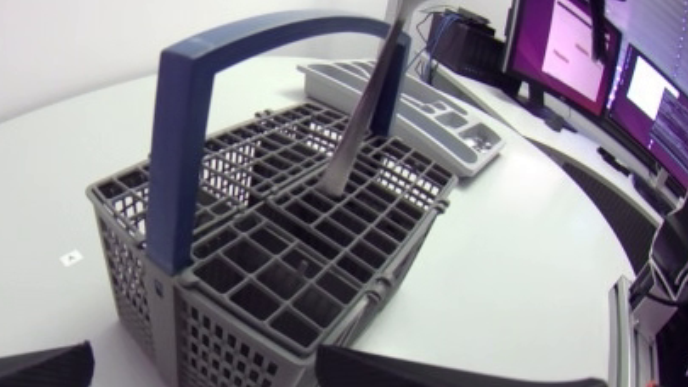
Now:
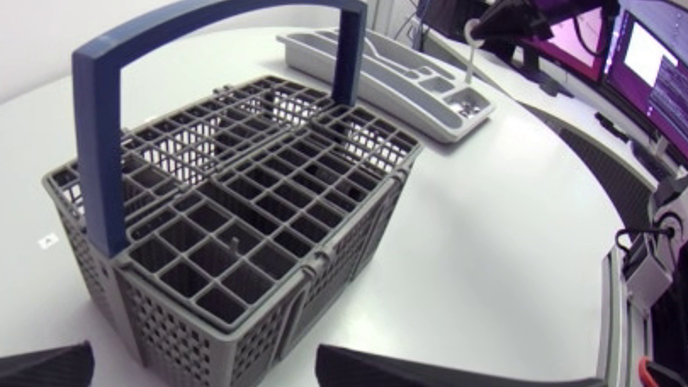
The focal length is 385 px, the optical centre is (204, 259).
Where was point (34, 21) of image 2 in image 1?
[58, 33]
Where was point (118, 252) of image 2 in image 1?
[181, 269]
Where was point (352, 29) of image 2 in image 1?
[397, 59]
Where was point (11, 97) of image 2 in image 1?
[29, 109]
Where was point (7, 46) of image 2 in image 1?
[29, 57]
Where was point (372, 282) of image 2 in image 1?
[400, 312]
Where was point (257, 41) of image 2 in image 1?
[279, 70]
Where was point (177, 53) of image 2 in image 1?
hidden
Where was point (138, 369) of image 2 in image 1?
out of view
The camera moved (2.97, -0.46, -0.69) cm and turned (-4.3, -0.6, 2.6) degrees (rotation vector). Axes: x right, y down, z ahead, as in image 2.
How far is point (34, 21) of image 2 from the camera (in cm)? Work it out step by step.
In image 1: (58, 33)
Lens distortion: too large to triangulate
Estimated depth ~ 51.2 cm
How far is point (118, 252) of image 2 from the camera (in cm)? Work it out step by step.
In image 1: (181, 269)
Lens distortion: small
With the camera's turn undone = (181, 269) rotated by (4.3, 0.6, -2.6) degrees = (185, 241)
Disparity in x = 185 - 118 = 67 px
Pixels from centre = 185 - 204 = -19 px
Depth = (focal length * move right - pixels from centre * move ahead) / disparity = (385 * 2.97 - (-19) * (-0.69)) / 67 = (1143.45 - 13.11) / 67 = 1130.34 / 67 = 16.9 cm
